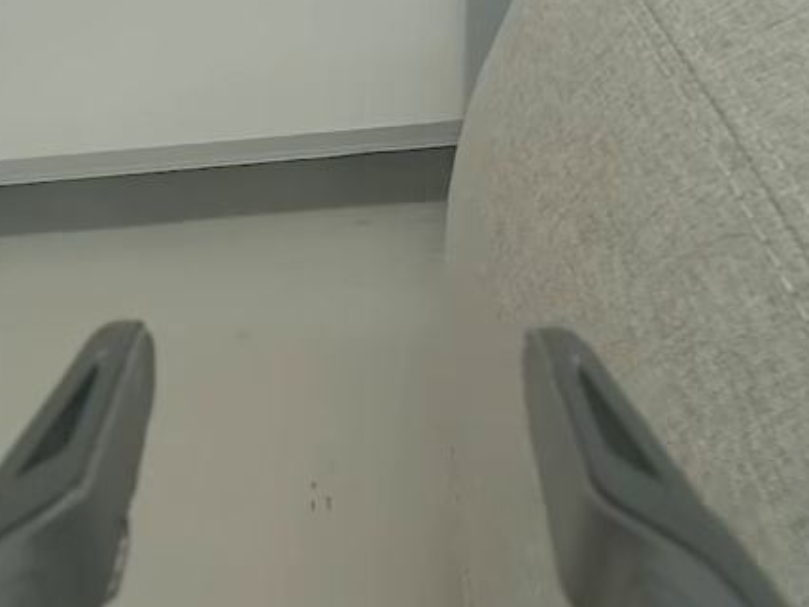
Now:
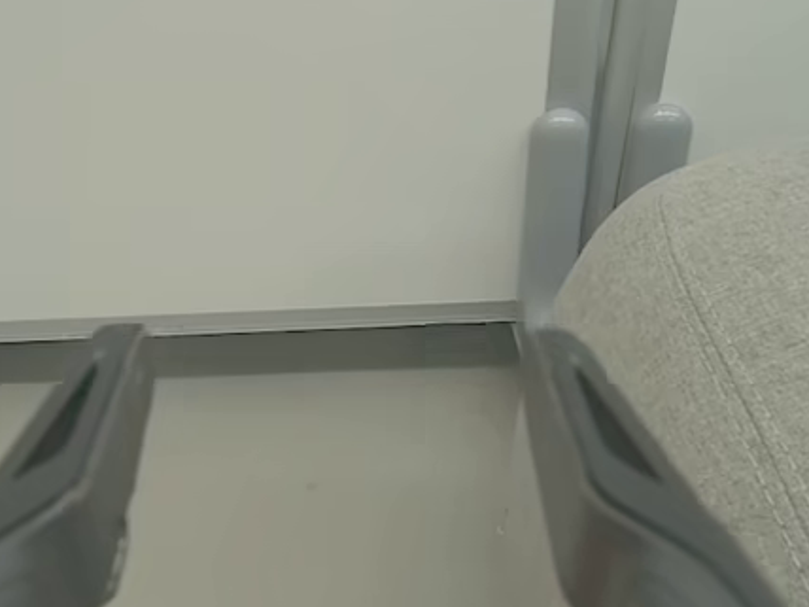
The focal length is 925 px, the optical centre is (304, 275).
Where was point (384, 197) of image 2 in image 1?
[306, 3]
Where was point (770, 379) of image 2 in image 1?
[749, 71]
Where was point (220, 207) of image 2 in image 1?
[119, 22]
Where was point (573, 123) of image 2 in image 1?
out of view
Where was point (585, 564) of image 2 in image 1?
on the gripper
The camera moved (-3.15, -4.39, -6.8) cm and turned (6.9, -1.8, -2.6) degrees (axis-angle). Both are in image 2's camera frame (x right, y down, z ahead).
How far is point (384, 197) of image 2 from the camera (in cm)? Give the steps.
Match in image 1: (306, 3)
Lens distortion: small
With the camera's turn undone = (306, 3) rotated by (-6.9, 1.8, 2.6) degrees = (344, 121)
Shift in y = 121 − 197 = -76 px
Pixels from centre = 121 − 275 = -154 px
Depth = (focal length × move down − pixels from centre × move ahead) ÷ shift = (925 × (-4.39) − (-154) × (-6.8)) ÷ (-76) = (-4060.75 − 1047.2) ÷ (-76) = -5107.95 ÷ (-76) = 67.2 cm
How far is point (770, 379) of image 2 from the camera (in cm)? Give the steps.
Match in image 1: (749, 71)
Lens distortion: small
With the camera's turn undone = (749, 71) rotated by (-6.9, 1.8, 2.6) degrees = (783, 204)
Shift in y = 204 − 379 = -175 px
Pixels from centre = 204 − 275 = -71 px
Depth = (focal length × move down − pixels from centre × move ahead) ÷ shift = (925 × (-4.39) − (-71) × (-6.8)) ÷ (-175) = (-4060.75 − 482.8) ÷ (-175) = -4543.55 ÷ (-175) = 26.0 cm
